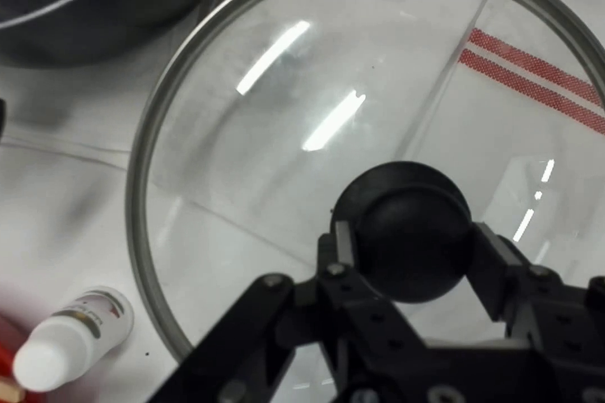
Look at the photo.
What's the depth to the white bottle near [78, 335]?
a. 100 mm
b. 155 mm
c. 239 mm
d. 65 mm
c
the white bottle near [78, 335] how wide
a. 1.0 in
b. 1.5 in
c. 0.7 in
b
